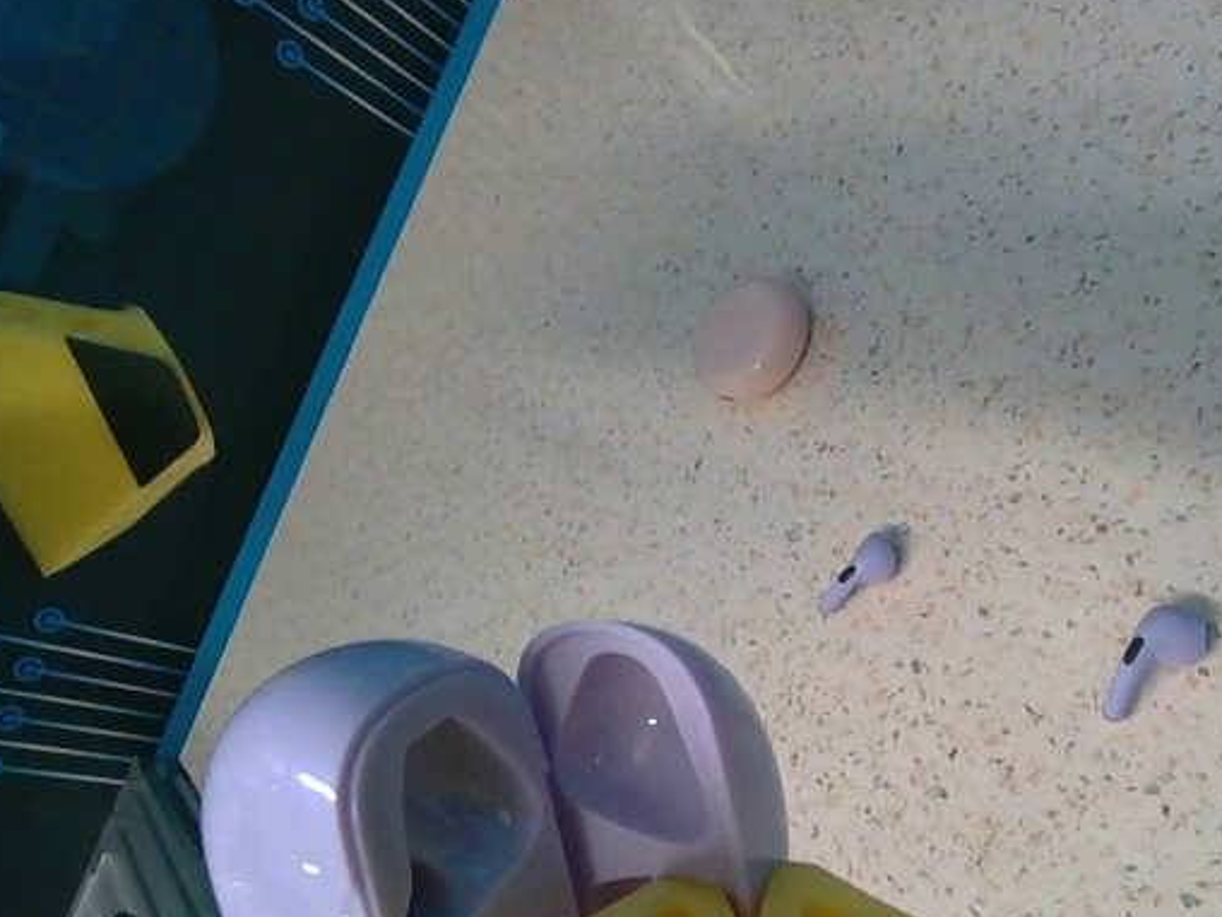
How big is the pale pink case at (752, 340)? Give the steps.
True size ≈ 5.0 cm
Edges: (717, 393), (792, 281)
Size in the image = √((792 - 717)² + (393 - 281)²) = 135 px
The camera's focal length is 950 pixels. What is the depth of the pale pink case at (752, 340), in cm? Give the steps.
Depth = focal length × true size / size in the image = 950 × 5.0 / 135 = 35.2 cm
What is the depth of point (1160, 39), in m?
0.293
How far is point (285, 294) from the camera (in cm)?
69.2
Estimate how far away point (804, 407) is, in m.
0.349
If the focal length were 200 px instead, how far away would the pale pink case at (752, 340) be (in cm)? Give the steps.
Depth = focal length × true size / size in the image = 200 × 5.0 / 135 = 7.4 cm
